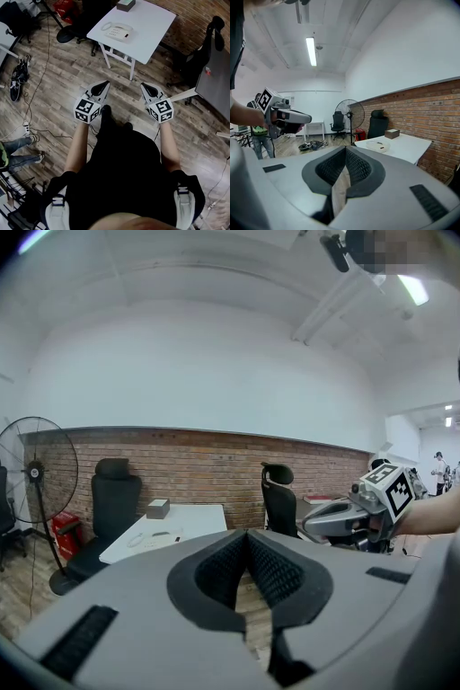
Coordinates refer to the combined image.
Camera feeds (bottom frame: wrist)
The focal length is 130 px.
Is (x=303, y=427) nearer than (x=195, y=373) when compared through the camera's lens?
No

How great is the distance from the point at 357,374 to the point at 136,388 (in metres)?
3.197

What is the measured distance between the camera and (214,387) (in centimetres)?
116.2

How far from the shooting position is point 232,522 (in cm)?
132.1

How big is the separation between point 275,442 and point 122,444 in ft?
5.107

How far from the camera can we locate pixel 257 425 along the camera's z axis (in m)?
1.229

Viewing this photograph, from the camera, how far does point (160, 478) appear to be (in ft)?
3.984

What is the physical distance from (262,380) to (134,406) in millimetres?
1240

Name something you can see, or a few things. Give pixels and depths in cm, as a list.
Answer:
- telephone (146, 539): 57.7 cm
- white counter (198, 519): 92.7 cm

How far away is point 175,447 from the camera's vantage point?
1.240 meters

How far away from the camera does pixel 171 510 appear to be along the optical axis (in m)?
1.068

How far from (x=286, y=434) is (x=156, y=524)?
52.95 inches

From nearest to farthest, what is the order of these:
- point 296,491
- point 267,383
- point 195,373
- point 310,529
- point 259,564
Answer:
point 259,564
point 310,529
point 195,373
point 267,383
point 296,491

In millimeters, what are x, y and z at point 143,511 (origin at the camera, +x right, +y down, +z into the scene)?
(-855, 499, 1178)

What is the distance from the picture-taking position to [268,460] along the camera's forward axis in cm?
139.3

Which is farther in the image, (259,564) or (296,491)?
(296,491)

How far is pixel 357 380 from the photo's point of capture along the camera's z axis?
151.7 centimetres

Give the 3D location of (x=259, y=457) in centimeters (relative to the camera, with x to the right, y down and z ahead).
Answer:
(31.0, -2.3, 137.6)
